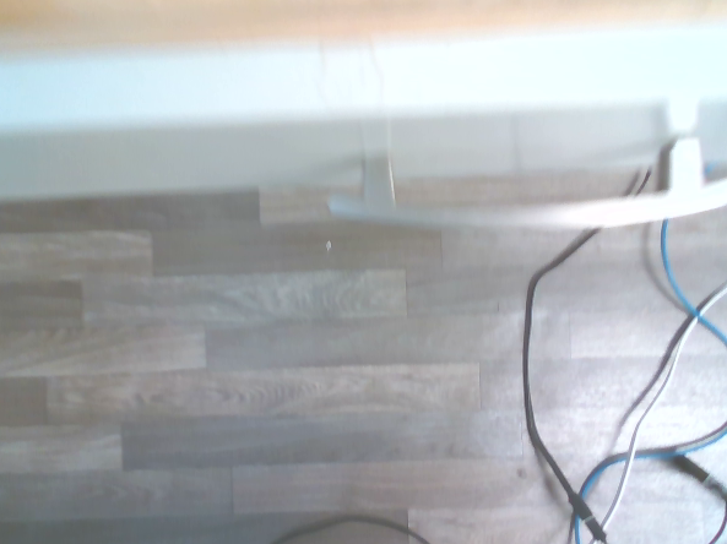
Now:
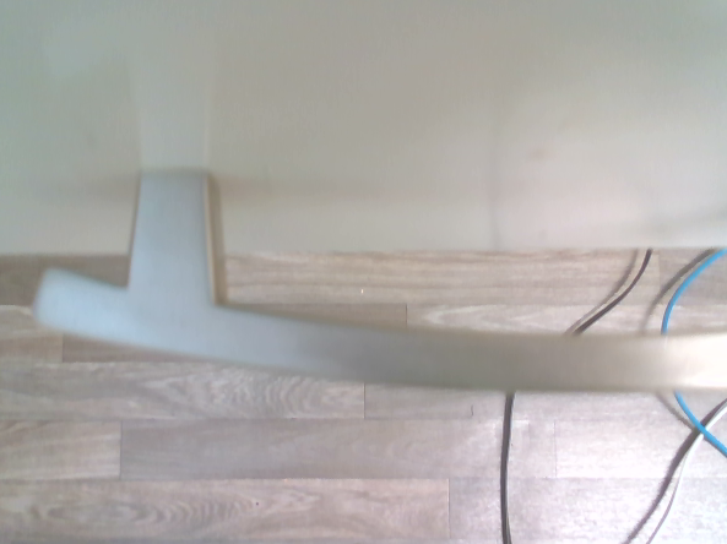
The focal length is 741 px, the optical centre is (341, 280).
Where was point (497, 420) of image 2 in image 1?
[519, 313]
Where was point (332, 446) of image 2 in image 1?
[381, 339]
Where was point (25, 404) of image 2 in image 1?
[125, 312]
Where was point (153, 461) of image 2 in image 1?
[233, 355]
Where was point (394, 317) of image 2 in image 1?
[429, 229]
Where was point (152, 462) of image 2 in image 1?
[232, 356]
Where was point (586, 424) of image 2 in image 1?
[596, 313]
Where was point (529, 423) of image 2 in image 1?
[546, 314]
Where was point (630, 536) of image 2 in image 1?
[634, 403]
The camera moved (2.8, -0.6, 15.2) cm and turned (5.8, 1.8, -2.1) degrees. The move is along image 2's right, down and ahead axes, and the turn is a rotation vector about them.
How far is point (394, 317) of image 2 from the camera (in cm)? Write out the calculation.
Match in image 1: (429, 229)
Lens distortion: small
With the camera's turn undone = (429, 229) rotated by (-5.8, -1.8, 2.1) degrees = (406, 307)
Parallax in x = 406 - 394 = 12 px
Pixels from centre = 406 - 341 = 65 px
Depth = (focal length * move right - pixels from centre * move ahead) / parallax = (741 * 2.8 - 65 * 15.2) / 12 = (2074.8 - 988) / 12 = 1086.8 / 12 = 90.6 cm
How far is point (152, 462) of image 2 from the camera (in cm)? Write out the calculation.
Match in image 1: (232, 356)
Lens distortion: small
With the camera's turn undone = (232, 356) rotated by (-5.8, -1.8, 2.1) degrees = (202, 429)
Parallax in x = 202 - 152 = 50 px
Pixels from centre = 202 - 341 = -139 px
Depth = (focal length * move right - pixels from centre * move ahead) / parallax = (741 * 2.8 - (-139) * 15.2) / 50 = (2074.8 - (-2112.8)) / 50 = 4187.6 / 50 = 83.8 cm
